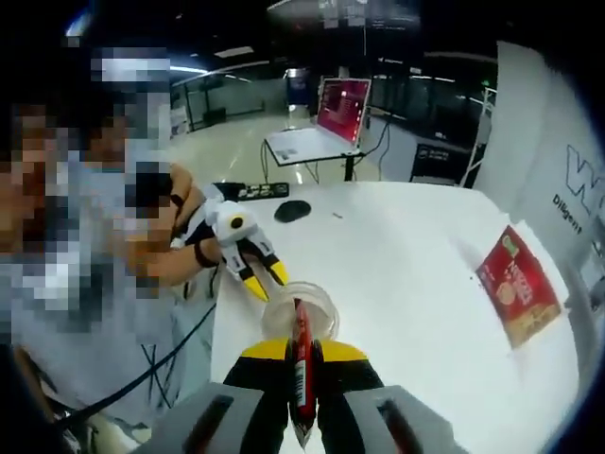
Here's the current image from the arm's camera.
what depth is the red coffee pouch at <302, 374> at Approximately 7.9 cm.
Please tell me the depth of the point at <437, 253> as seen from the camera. Approximately 42.3 cm.
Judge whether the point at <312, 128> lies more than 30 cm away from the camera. Yes.
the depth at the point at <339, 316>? Approximately 32.8 cm.
